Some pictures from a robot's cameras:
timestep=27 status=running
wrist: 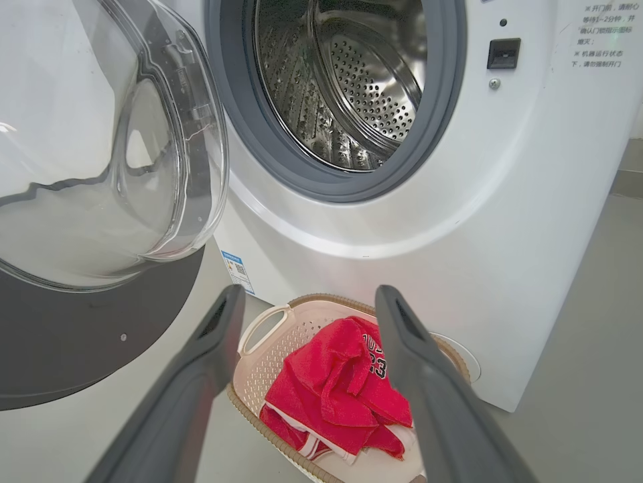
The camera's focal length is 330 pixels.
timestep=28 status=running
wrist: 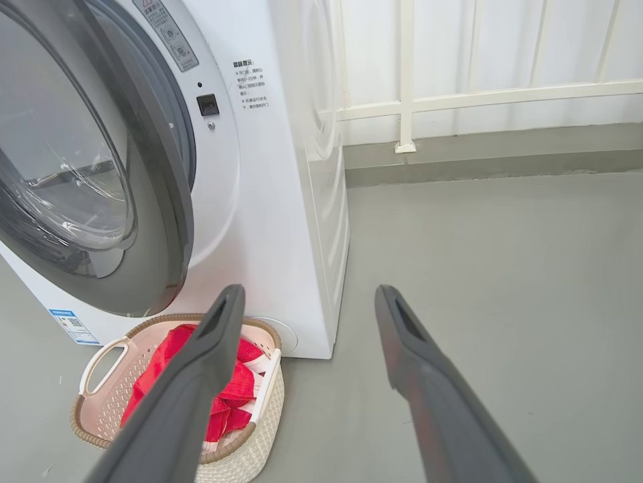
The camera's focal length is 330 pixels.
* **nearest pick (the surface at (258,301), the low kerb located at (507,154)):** surface at (258,301)
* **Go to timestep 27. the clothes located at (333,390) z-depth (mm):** 436
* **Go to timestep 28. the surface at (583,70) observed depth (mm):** 1089
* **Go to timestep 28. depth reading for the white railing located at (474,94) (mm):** 1124
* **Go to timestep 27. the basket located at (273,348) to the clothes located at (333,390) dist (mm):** 120
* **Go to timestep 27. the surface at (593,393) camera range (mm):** 497
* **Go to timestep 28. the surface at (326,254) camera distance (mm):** 548
